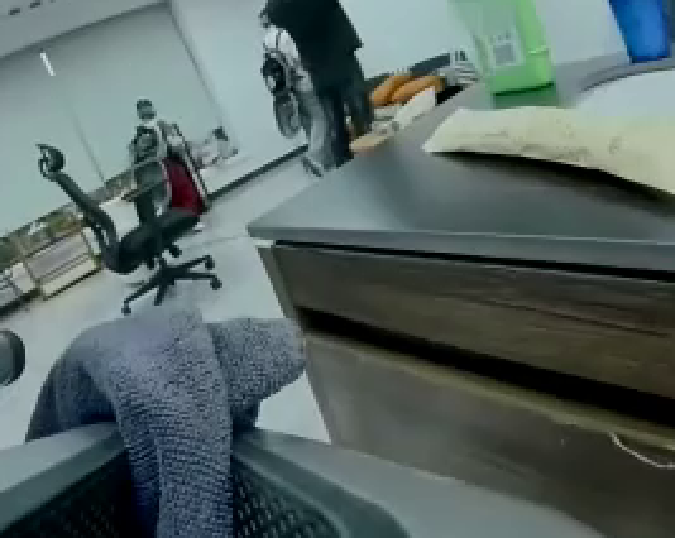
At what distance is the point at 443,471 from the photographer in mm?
287

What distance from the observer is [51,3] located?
108.13 inches

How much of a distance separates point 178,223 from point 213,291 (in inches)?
16.80

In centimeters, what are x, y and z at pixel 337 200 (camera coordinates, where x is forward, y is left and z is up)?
(29.4, -0.1, 5.0)

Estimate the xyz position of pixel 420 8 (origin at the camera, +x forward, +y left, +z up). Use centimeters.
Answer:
(332.3, -93.3, 233.3)

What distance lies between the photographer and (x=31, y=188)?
307.6 cm

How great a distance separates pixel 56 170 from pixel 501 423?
7.132ft

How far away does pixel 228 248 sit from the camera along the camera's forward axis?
258.5cm

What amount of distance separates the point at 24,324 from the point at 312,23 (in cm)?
318.9

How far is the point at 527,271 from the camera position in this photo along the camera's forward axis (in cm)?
17.1

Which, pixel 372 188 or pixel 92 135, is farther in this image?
pixel 92 135

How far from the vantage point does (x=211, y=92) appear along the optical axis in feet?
14.04

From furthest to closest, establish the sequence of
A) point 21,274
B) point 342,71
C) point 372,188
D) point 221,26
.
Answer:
point 221,26
point 21,274
point 342,71
point 372,188

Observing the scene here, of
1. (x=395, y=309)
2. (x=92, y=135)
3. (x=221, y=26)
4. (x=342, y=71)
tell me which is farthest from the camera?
(x=221, y=26)

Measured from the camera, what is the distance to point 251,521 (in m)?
0.08

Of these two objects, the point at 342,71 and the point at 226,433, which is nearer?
the point at 226,433

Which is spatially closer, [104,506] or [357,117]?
[104,506]

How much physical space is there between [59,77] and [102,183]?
4.338ft

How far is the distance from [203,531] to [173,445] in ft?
0.08

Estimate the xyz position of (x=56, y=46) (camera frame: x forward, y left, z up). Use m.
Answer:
(2.961, 2.828, 2.480)

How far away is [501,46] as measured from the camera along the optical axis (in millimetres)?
401

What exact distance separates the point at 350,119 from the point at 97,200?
2.92m

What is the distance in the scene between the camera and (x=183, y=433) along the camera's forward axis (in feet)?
0.26
